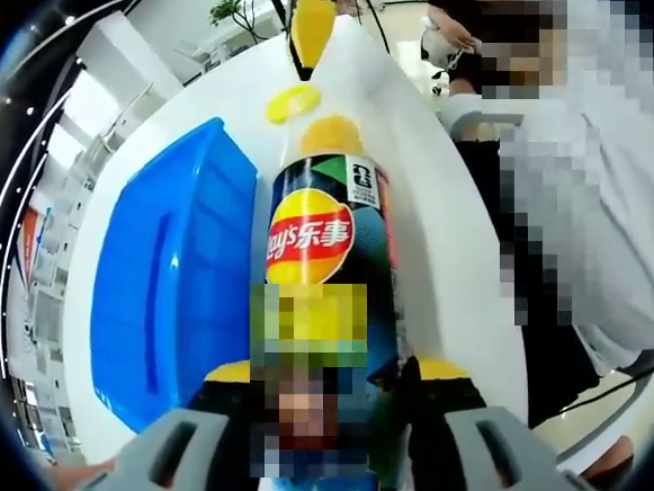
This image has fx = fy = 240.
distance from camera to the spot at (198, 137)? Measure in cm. 15.6 cm
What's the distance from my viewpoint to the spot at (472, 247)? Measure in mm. 130 mm
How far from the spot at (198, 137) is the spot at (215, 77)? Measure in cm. 49.4 cm
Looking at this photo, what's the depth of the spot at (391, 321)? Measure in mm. 86 mm
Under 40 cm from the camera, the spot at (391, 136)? yes
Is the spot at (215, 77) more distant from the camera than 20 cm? yes
